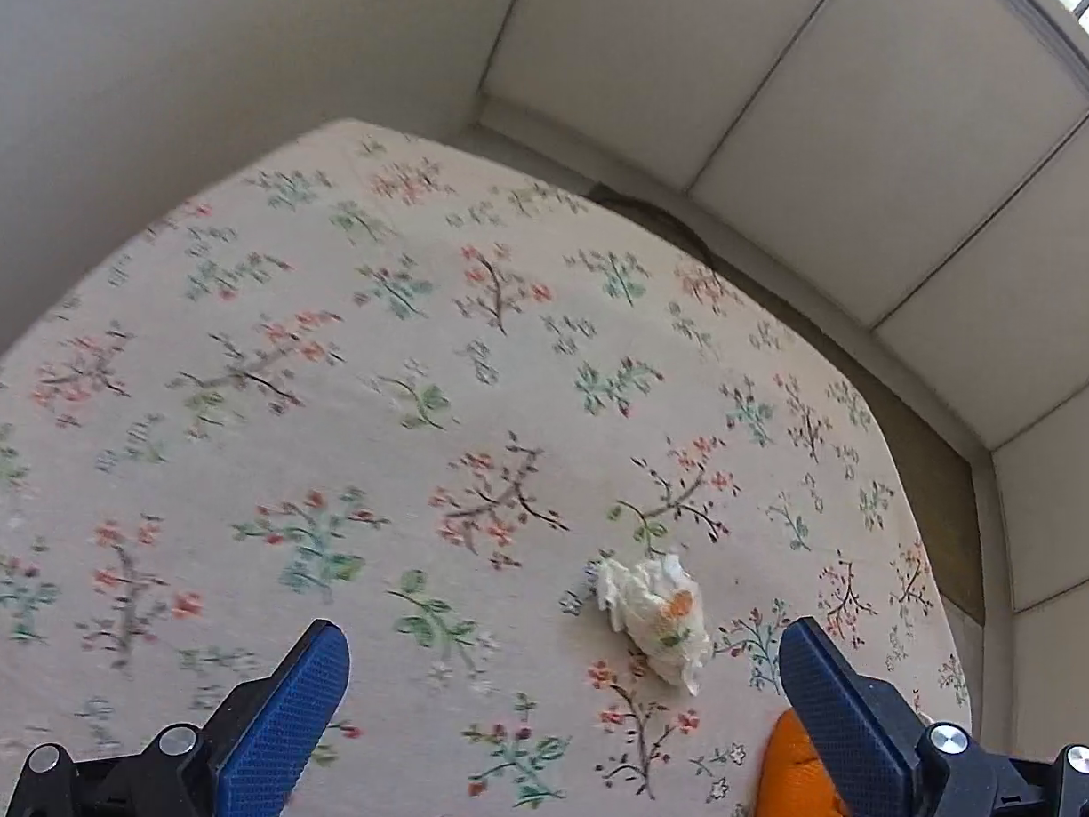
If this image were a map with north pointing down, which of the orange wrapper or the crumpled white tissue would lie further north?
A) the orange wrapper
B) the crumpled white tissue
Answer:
A
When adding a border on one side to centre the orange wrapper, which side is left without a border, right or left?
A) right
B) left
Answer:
B
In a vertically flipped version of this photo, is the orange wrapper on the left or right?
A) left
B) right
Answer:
B
